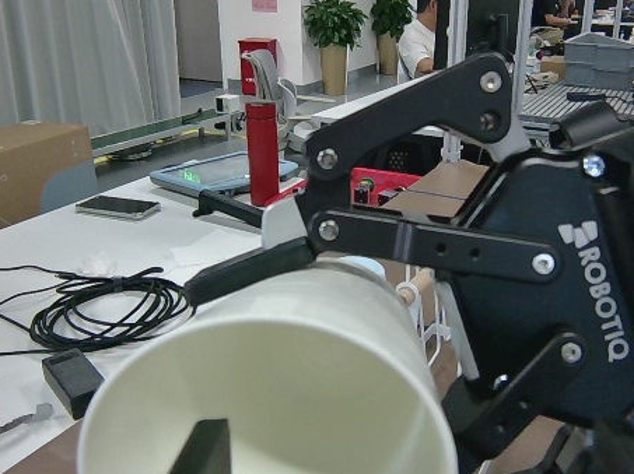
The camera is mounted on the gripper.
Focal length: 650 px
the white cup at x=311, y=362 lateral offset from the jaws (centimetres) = left by 2.7
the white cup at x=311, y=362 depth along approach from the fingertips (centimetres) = 0.7
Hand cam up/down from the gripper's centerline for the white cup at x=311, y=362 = up
